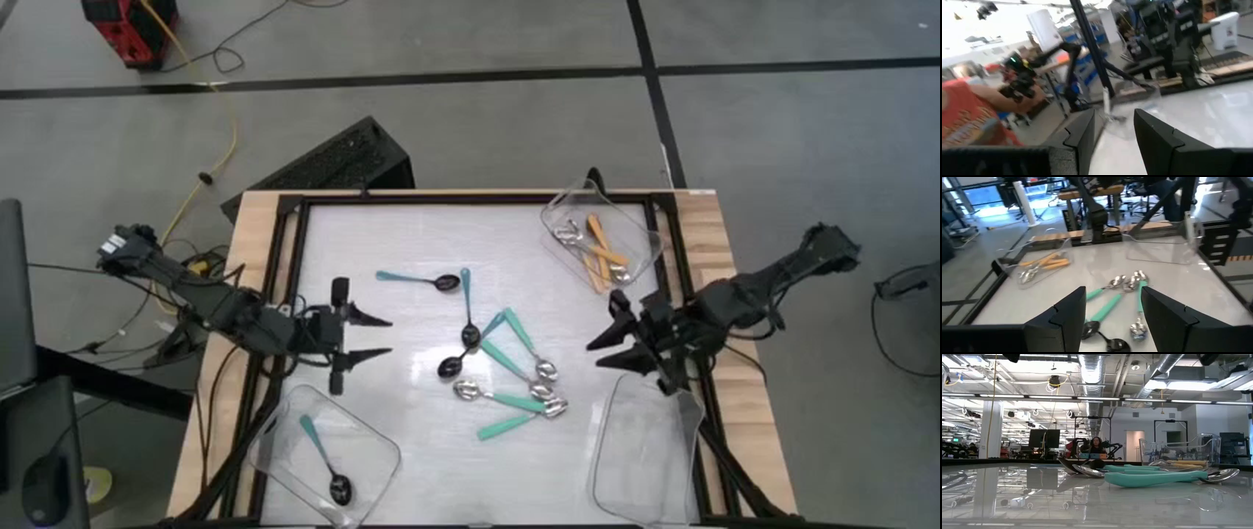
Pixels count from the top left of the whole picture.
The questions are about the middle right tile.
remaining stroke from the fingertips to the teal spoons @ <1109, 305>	0.26 m
